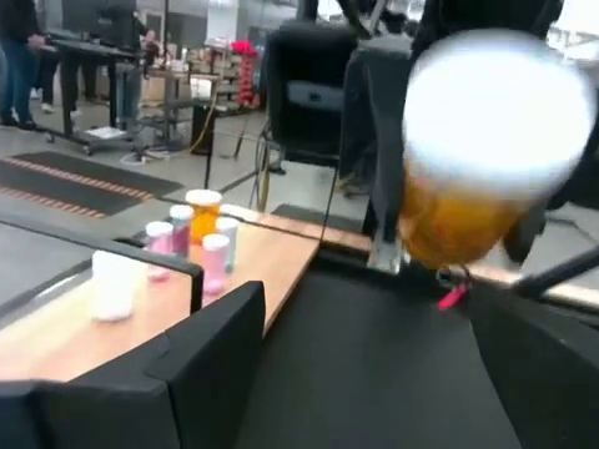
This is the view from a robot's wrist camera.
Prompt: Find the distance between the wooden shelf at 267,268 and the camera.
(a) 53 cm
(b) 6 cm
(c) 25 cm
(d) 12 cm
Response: (a) 53 cm

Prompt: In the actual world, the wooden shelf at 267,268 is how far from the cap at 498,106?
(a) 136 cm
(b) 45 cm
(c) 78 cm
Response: (b) 45 cm

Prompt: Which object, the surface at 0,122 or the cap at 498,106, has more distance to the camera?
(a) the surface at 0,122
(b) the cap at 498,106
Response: (a) the surface at 0,122

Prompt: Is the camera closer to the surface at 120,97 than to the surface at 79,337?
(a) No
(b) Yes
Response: (a) No

